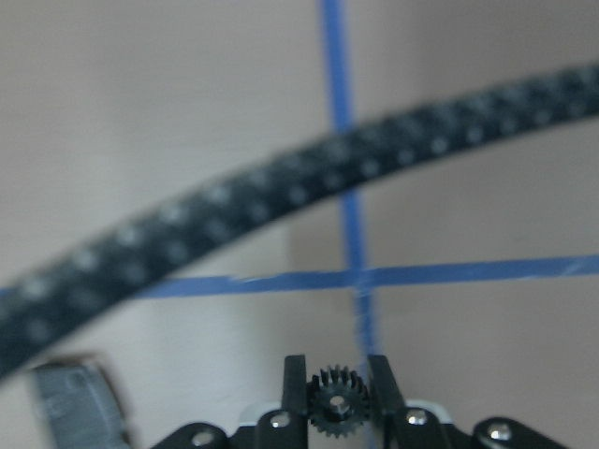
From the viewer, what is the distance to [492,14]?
0.19 metres

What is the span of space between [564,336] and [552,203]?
0.07m

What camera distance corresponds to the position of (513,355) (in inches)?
8.72

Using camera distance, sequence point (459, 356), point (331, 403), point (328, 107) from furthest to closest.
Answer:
point (459, 356)
point (328, 107)
point (331, 403)

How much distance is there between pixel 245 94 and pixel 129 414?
0.18 metres

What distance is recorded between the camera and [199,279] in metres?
0.22

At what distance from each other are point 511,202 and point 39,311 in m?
0.21

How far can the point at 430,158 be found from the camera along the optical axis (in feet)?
0.65

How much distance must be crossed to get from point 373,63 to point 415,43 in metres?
0.02

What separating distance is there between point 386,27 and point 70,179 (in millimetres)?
164

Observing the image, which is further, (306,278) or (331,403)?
(306,278)

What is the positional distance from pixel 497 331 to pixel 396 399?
0.387ft

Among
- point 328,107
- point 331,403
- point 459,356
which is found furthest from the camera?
point 459,356

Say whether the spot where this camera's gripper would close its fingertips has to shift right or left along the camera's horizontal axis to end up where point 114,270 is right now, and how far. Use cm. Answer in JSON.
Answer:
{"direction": "left", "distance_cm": 8.2}

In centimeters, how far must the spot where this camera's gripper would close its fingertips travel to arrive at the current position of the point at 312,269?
6.6

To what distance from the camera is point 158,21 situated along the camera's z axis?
19.5 cm

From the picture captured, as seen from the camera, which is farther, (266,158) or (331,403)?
(266,158)

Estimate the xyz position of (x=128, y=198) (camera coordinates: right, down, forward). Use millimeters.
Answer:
(-85, -13, 212)

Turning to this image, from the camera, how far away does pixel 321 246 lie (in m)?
0.21

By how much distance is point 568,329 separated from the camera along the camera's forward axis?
0.714 ft

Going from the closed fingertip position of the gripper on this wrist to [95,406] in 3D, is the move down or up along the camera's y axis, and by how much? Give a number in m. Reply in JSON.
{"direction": "down", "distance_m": 0.037}

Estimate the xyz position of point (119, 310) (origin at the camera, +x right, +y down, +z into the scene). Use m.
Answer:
(-0.094, 0.043, 0.223)

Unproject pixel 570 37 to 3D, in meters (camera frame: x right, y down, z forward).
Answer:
(0.118, -0.083, 0.190)

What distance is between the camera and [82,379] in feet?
0.73

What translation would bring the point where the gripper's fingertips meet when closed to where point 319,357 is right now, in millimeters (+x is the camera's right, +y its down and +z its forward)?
(-3, 11, 65)

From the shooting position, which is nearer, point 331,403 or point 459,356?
point 331,403

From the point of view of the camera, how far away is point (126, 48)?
0.648 feet
